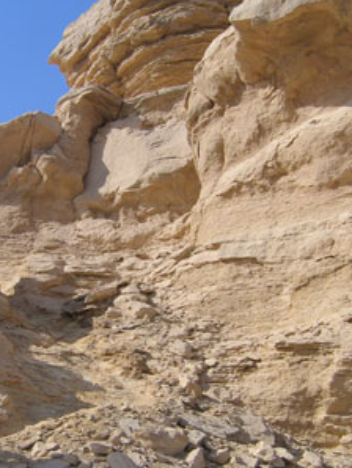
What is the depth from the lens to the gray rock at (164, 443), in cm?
468.8
